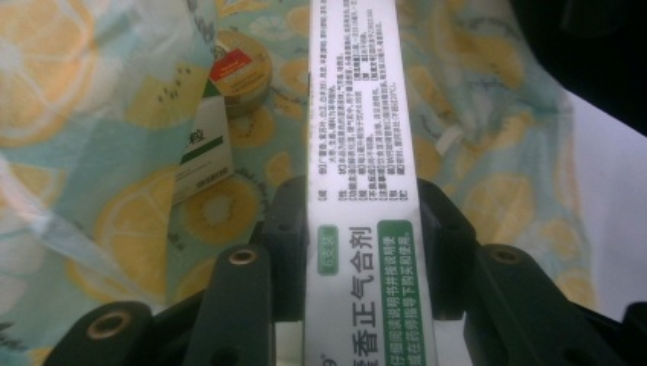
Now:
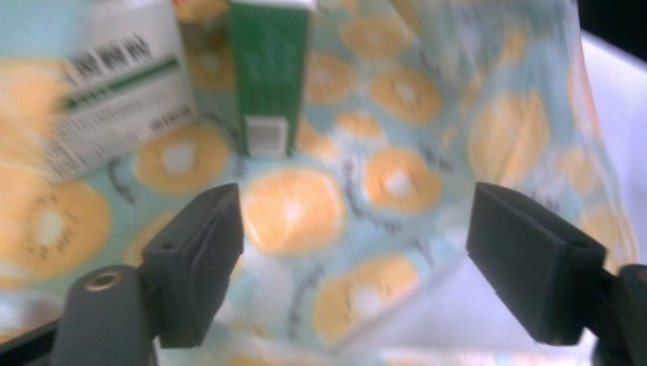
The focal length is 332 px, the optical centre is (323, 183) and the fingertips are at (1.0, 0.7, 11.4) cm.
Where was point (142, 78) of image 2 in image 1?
[195, 153]
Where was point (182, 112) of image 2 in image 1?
[221, 171]
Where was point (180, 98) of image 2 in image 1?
[221, 163]
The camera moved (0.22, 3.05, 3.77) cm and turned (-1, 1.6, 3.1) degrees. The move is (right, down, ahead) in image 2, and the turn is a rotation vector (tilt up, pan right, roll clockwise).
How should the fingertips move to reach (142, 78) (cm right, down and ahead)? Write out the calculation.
Same point in image 1: (195, 153)
Lens distortion: small
Corrected for the turn = (195, 153) rotated by (1, -1.6, -3.1) degrees = (182, 154)
Parallax in y = 154 − 78 = 76 px
Pixels from centre = 154 − 183 = -29 px
Depth = (focal length × move down − pixels from centre × move ahead) ÷ parallax = (332 × 3.05 − (-29) × 3.77) ÷ 76 = (1012.6 − (-109.33)) ÷ 76 = 1121.93 ÷ 76 = 14.8 cm
Right of the camera = (x − centre x) × depth ÷ focal length = (142 − 323) × 14.8 ÷ 332 = -8.1 cm
Down from the camera = (y − centre y) × depth ÷ focal length = (78 − 183) × 14.8 ÷ 332 = -4.7 cm
Offset = (right, down, depth) − fingertips = (-8.1, -4.7, 14.8) − (1.0, 0.7, 11.4) = (-9.1, -5.4, 3.4) cm
Between the fingers? no
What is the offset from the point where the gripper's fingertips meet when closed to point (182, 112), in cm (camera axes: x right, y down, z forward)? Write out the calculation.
Same point in image 1: (221, 171)
Lens distortion: small
Corrected for the turn = (221, 171) rotated by (1, -1.6, -3.1) degrees = (210, 171)
Parallax in y = 171 − 112 = 59 px
Pixels from centre = 171 − 183 = -12 px
Depth = (focal length × move down − pixels from centre × move ahead) ÷ parallax = (332 × 3.05 − (-12) × 3.77) ÷ 59 = (1012.6 − (-45.24)) ÷ 59 = 1057.84 ÷ 59 = 17.9 cm
Right of the camera = (x − centre x) × depth ÷ focal length = (182 − 323) × 17.9 ÷ 332 = -7.6 cm
Down from the camera = (y − centre y) × depth ÷ focal length = (112 − 183) × 17.9 ÷ 332 = -3.8 cm
Offset = (right, down, depth) − fingertips = (-7.6, -3.8, 17.9) − (1.0, 0.7, 11.4) = (-8.6, -4.5, 6.5) cm
Between the fingers? no
